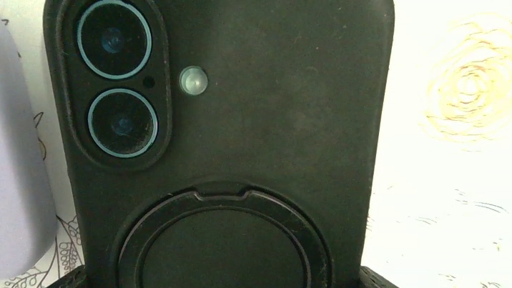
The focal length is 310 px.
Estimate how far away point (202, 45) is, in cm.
6.3
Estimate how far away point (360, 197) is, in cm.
7.4
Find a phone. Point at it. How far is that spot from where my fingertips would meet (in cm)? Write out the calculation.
Where the fingertips would meet: at (224, 282), depth ≈ 9.5 cm
Phone: at (220, 93), depth ≈ 6.5 cm
Forward = object depth - fingertip depth = 6.5 - 9.5 = -3.0 cm
Right of the fingertips ≈ -0.1 cm
Down from the fingertips ≈ -5.1 cm
Straight-line distance = sqrt(forward^2 + right^2 + down^2) = sqrt((-3.0)^2 + (-0.1)^2 + (-5.1)^2) = 5.9 cm
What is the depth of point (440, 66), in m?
0.080
